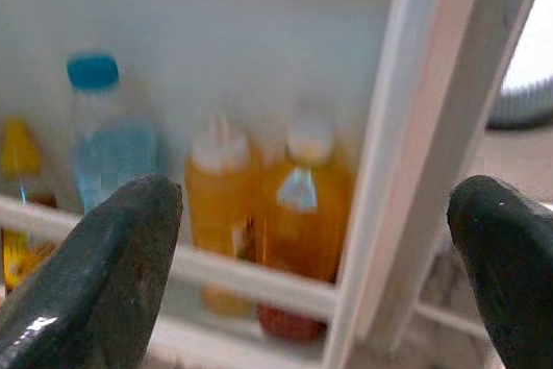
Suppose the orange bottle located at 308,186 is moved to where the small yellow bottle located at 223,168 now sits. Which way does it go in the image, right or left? left
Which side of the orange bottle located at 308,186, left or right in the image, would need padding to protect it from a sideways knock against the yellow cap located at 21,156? left
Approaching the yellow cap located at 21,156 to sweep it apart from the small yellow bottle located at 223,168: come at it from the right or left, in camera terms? right
